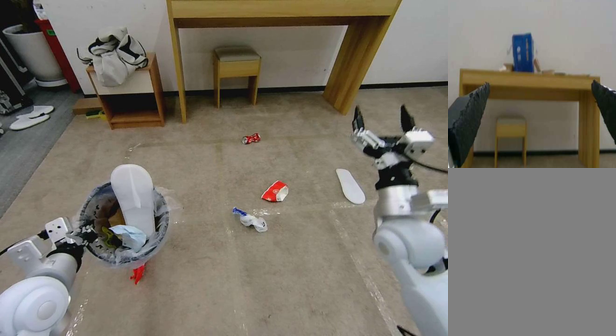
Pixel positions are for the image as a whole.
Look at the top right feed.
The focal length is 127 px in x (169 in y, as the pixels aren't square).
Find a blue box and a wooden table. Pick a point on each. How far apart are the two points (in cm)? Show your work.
Blue box: at (522, 56), depth ~ 133.4 cm
Wooden table: at (528, 79), depth ~ 126.2 cm
Gap in the image plane ~ 19.6 cm
Depth gap = 133.4 - 126.2 = 7.2 cm
Total distance = sqrt(gap in the image plane**2 + depth gap**2) = sqrt(19.6**2 + 7.2**2) = 20.9 cm
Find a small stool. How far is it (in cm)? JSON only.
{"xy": [511, 130], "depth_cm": 137.4}
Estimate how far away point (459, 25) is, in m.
1.611
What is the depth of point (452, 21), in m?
1.602
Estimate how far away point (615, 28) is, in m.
1.867
